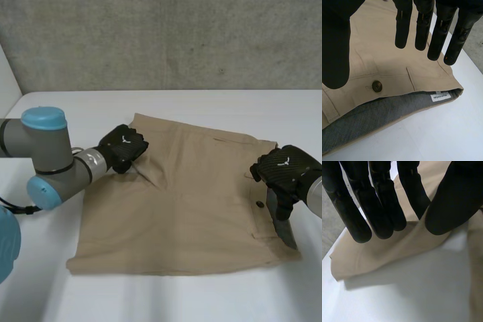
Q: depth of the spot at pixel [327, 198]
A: 51.1 cm
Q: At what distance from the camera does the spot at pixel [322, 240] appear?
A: 48.3 cm
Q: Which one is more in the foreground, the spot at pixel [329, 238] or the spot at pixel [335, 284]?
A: The spot at pixel [335, 284]
